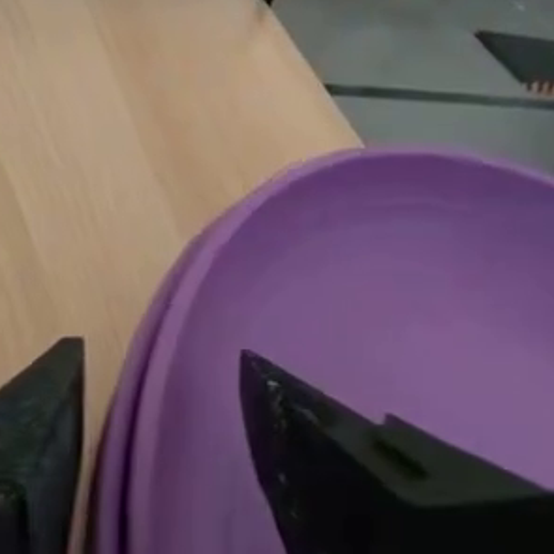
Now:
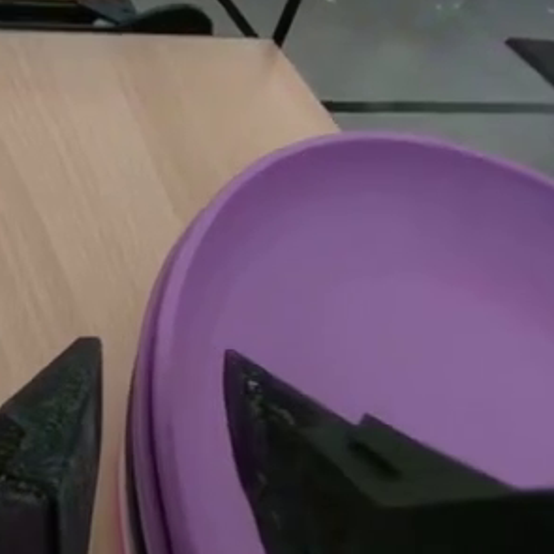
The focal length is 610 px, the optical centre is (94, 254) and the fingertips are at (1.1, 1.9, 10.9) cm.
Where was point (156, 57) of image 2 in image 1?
[141, 8]
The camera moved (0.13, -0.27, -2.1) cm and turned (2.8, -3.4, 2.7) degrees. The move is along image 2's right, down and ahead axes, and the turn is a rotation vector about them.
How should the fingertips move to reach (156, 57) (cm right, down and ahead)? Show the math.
Match in image 1: (141, 8)
Lens distortion: small
With the camera's turn undone = (141, 8) rotated by (-2.8, 3.4, -2.7) degrees = (166, 38)
Disparity in y = 38 − 57 = -19 px
Pixels from centre = 38 − 254 = -216 px
Depth = (focal length × move down − pixels from centre × move ahead) / disparity = (610 × (-0.27) − (-216) × (-2.1)) / (-19) = (-164.7 − 453.6) / (-19) = -618.3 / (-19) = 32.5 cm
Right of the camera = (x − centre x) × depth / focal length = (156 − 94) × 32.5 / 610 = 3.3 cm
Down from the camera = (y − centre y) × depth / focal length = (57 − 254) × 32.5 / 610 = -10.5 cm
Offset = (right, down, depth) − fingertips = (3.3, -10.5, 32.5) − (1.1, 1.9, 10.9) = (2.2, -12.4, 21.6) cm
Would closing now pinch that exact spot? no
